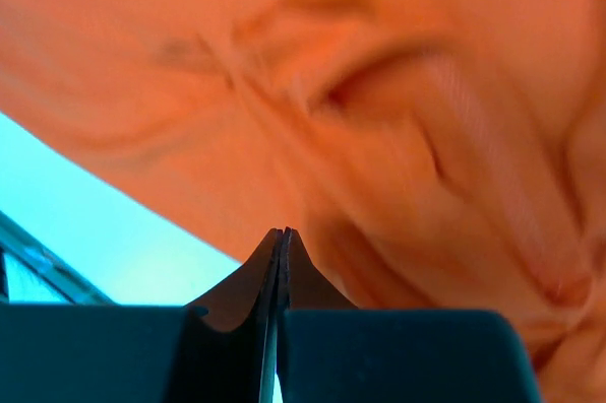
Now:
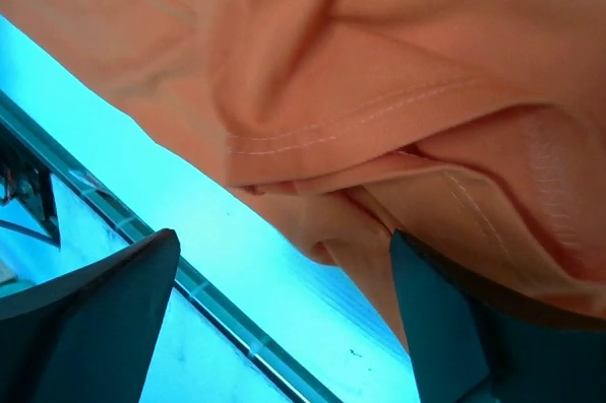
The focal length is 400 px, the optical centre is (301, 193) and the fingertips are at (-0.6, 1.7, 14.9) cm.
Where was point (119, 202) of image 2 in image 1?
[80, 278]
